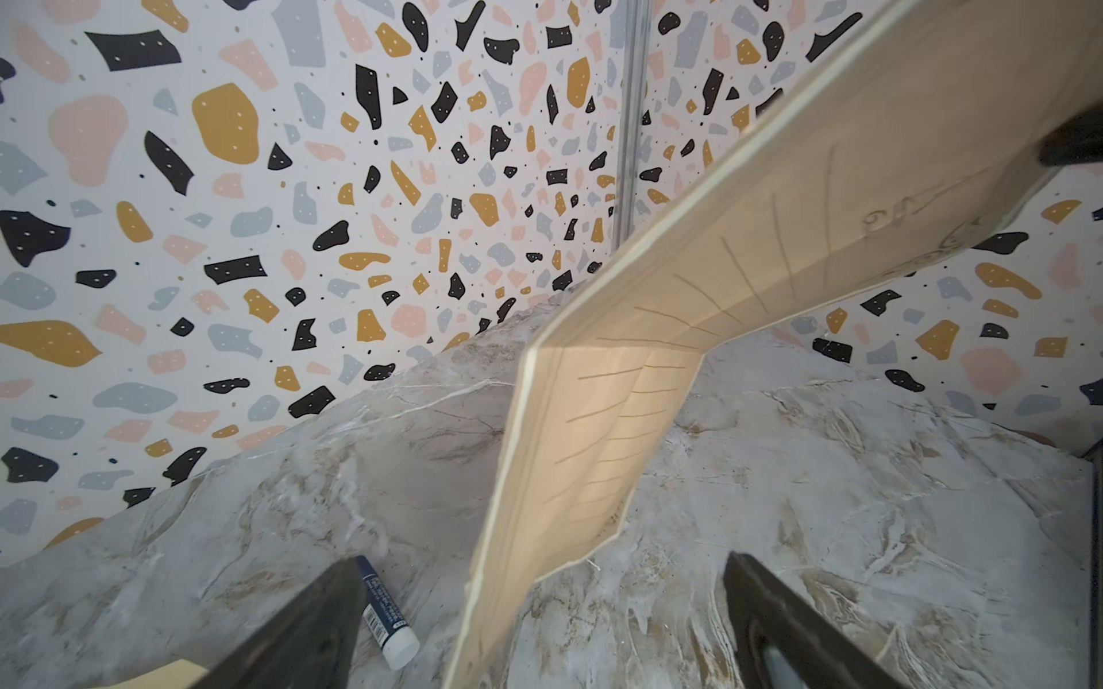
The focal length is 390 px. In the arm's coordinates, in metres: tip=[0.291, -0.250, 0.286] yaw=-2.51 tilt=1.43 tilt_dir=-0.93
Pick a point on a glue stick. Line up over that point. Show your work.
Glue stick: pixel (385, 620)
Going straight down, the gripper lands: below the picture
Gap right in the picture ≈ -0.137 m
Gap up in the picture ≈ 0.102 m
Picture right, in the arm's axes = (cos(yaw), sin(yaw)) = (cos(-2.51), sin(-2.51)) = (-0.807, -0.590)
Picture up, in the arm's axes = (-sin(yaw), cos(yaw)) = (0.590, -0.807)
Move = gap right × picture right + gap up × picture up = -0.137 × (-0.807, -0.590) + 0.102 × (0.590, -0.807) = (0.171, -0.001) m
New position = tip + move = (0.291, -0.250) + (0.171, -0.001) = (0.462, -0.251) m
Length of the move = √(0.171² + (-0.001)²) = 0.171 m
Already lined up (within 0.02 m)? 0.171 ≥ 0.02, so no
